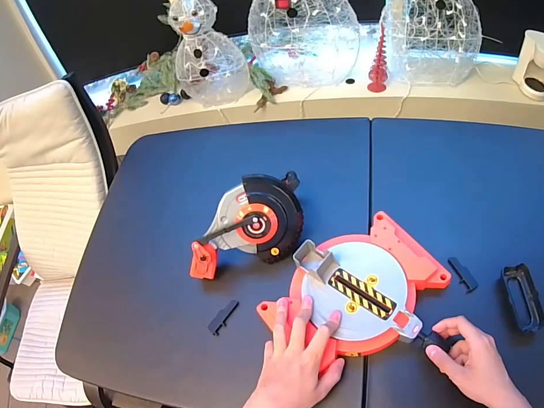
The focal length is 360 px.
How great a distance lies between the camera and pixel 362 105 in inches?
52.17

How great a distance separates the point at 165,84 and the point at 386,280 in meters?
1.330

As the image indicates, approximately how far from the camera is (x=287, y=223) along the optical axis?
1.788 ft

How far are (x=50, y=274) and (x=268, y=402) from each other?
1.002 m

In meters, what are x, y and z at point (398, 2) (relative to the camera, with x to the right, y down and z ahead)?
(0.423, -0.750, 1.096)

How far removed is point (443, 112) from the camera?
49.31 inches

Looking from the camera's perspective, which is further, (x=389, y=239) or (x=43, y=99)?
(x=43, y=99)

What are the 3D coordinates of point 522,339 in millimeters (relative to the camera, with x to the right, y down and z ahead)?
(385, 206, 427)

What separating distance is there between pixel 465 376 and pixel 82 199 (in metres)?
0.998

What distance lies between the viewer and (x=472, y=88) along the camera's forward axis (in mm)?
1201

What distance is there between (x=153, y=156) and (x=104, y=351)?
0.450 meters

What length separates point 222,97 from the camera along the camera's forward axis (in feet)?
4.462

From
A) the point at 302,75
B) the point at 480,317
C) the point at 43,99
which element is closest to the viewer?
the point at 480,317

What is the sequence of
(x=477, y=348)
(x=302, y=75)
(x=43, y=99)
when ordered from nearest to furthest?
1. (x=477, y=348)
2. (x=43, y=99)
3. (x=302, y=75)

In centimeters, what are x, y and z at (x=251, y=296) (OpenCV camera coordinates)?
(-3.4, 14.5, 55.6)

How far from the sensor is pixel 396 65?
1.225m

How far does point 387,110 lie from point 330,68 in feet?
0.895

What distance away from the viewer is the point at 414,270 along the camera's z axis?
0.471 meters

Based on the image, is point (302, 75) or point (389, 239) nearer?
point (389, 239)

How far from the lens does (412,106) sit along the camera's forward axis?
4.206ft

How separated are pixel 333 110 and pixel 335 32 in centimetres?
31.3

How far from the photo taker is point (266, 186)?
1.788 ft
